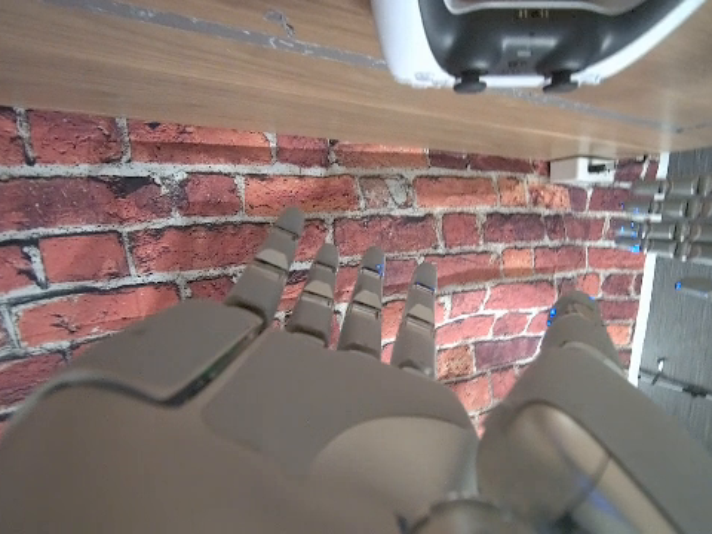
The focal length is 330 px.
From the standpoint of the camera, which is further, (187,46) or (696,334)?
(696,334)

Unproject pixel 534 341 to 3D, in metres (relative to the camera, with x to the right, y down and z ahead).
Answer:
(0.422, 0.163, 0.731)

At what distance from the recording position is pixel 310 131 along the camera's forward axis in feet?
1.62

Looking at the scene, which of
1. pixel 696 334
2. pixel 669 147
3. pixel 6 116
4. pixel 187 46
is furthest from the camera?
pixel 696 334

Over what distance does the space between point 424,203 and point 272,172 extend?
26.4 cm

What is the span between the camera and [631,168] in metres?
0.78

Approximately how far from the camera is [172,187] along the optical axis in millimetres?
502

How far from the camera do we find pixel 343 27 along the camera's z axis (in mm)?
235

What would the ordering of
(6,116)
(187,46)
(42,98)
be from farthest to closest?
(6,116) → (42,98) → (187,46)

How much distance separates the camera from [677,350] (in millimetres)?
1508

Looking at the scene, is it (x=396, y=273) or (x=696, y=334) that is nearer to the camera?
(x=396, y=273)

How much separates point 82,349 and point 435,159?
2.028 ft

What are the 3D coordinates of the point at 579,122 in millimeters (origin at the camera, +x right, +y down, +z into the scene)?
(316, -188, 442)

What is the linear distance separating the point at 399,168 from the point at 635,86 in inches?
13.40

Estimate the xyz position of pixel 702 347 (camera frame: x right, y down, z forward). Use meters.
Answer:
(1.671, 0.359, 1.419)

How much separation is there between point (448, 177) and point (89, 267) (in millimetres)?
575

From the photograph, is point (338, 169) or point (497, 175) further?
point (497, 175)

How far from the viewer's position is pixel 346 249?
1.790 feet

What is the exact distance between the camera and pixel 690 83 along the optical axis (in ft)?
1.02

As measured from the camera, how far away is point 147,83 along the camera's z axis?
1.106ft

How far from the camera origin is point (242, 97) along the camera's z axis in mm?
369

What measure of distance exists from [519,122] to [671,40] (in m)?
0.21

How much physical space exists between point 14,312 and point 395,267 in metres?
0.51
